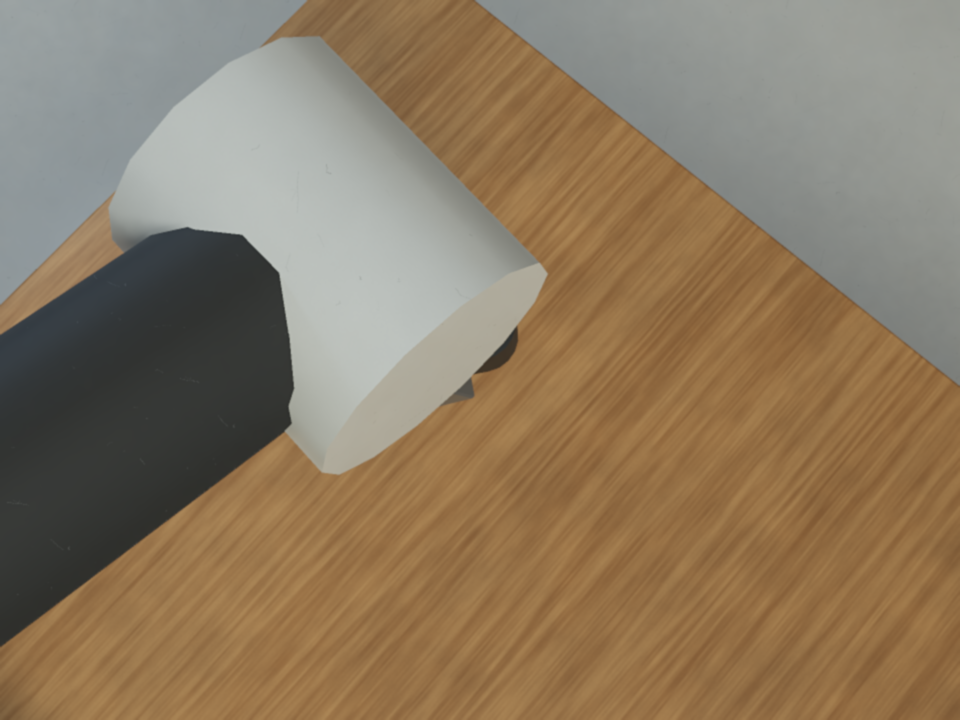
| the spot at (950, 192) z-depth | 1724 mm |
| estimated depth of the spot at (230, 309) | 476 mm |
| the spot at (382, 167) distance to camera | 495 mm |
| more distant: the spot at (242, 469) or the spot at (191, 123) | The spot at (242, 469) |
| the spot at (315, 432) distance from viewpoint | 493 mm |
